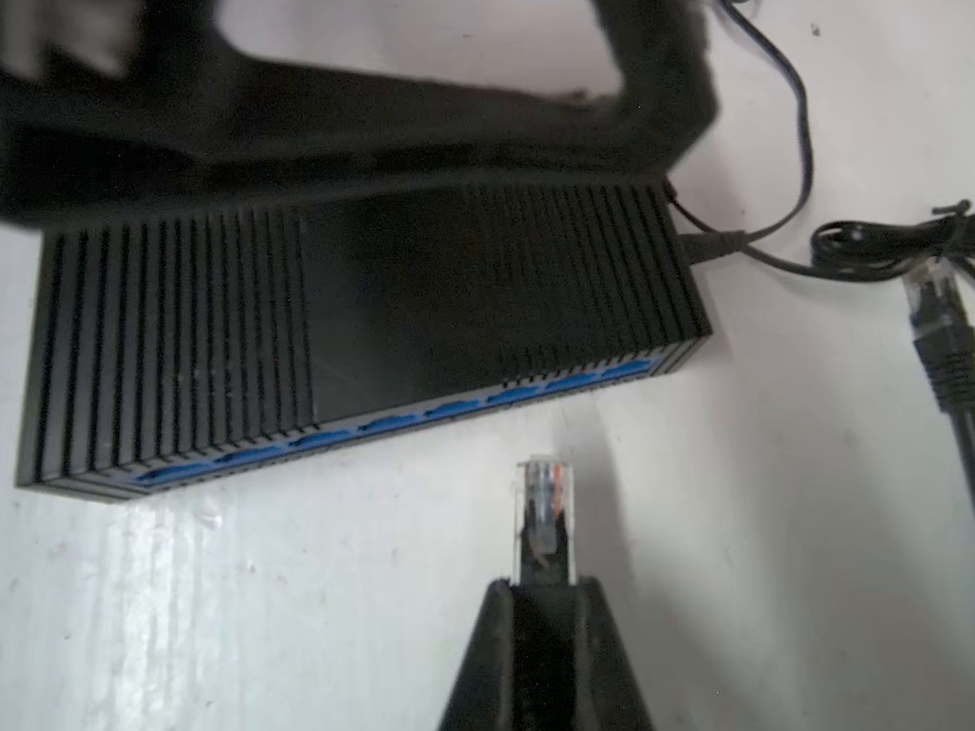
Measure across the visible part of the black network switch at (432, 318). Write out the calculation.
True span: about 13.8 cm
Endpoints: (28, 373), (693, 284)
Apparent span = sqrt((693 - 28)^2 + (373 - 284)^2) = 671 px
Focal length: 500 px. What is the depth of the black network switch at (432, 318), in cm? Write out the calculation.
Distance from the camera = focal length * true span / apparent span = 500 * 13.8 / 671 = 10.3 cm
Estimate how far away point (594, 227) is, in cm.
12.4
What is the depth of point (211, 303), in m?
0.105
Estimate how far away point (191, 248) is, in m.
0.109
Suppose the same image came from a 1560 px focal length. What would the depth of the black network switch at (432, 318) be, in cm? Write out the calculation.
Distance from the camera = focal length * true span / apparent span = 1560 * 13.8 / 671 = 32.1 cm
